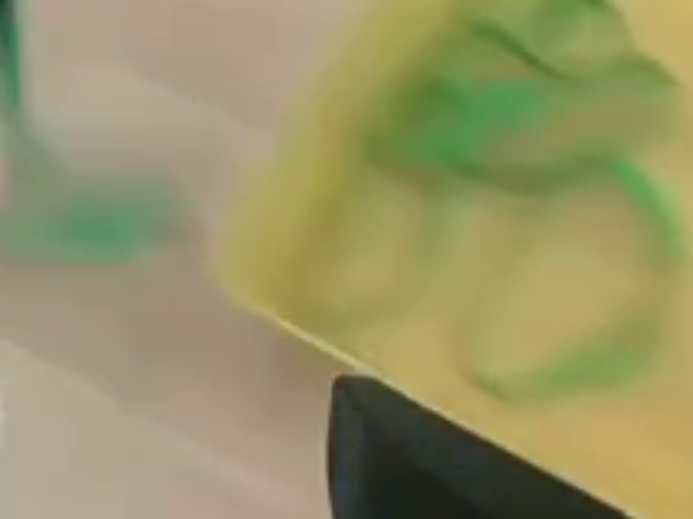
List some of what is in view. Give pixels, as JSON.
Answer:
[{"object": "green rubber band", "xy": [1, 156]}]

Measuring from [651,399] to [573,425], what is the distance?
0.020 metres

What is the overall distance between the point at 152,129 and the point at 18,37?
6.0cm

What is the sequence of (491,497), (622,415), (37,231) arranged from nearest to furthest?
(491,497), (622,415), (37,231)

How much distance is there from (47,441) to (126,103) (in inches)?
4.28

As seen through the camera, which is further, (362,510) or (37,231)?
(37,231)

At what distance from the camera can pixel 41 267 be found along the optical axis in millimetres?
321

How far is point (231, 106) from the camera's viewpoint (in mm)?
330

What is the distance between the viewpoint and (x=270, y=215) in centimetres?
28.5

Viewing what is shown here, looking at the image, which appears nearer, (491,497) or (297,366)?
(491,497)

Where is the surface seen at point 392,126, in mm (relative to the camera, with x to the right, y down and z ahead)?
(11, -39, 320)

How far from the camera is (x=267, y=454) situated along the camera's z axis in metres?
0.304

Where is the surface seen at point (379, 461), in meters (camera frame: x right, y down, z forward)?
(0.002, 0.017, 0.095)

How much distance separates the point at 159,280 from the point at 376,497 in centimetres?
22.9

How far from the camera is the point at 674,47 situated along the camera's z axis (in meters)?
0.322

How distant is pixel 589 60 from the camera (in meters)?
0.322

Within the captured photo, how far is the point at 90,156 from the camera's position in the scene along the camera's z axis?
1.081ft

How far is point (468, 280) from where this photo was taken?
311mm
